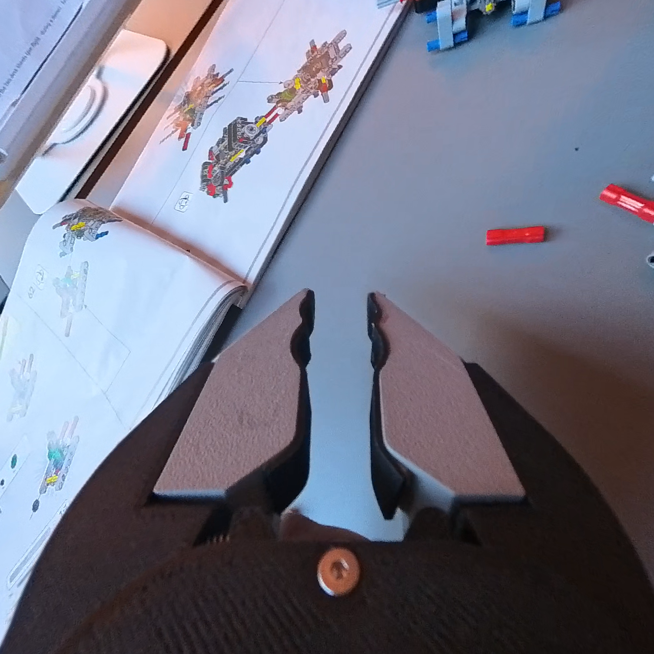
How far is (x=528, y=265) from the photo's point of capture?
15.9 centimetres

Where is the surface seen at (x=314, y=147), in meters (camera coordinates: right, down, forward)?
(-0.007, -0.119, 0.233)

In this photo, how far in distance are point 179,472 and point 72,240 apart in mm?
275

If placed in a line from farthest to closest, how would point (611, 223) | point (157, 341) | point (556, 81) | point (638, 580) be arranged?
point (157, 341), point (556, 81), point (611, 223), point (638, 580)

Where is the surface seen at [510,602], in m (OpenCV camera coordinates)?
(0.025, 0.037, 0.046)

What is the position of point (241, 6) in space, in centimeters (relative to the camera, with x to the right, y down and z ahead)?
(-7.6, -29.0, 32.3)

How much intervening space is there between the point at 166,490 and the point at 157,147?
333 millimetres

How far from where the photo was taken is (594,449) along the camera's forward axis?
0.129m

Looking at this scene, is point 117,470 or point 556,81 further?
point 556,81

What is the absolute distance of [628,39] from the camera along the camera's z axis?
0.169 meters

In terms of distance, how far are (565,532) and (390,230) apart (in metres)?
0.166

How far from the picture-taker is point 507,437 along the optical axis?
0.072 metres

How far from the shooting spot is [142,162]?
0.319 metres

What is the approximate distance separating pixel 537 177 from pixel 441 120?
0.069m

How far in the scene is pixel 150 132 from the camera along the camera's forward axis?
340 mm

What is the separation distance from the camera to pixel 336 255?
207mm

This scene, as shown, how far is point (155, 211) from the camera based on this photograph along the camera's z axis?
28.9 centimetres

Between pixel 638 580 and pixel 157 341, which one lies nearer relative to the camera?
pixel 638 580

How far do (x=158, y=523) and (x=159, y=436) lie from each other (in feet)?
0.064

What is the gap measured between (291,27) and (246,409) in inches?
13.16

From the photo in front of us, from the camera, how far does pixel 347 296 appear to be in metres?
0.196

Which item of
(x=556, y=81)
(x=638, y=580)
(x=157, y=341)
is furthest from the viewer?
(x=157, y=341)
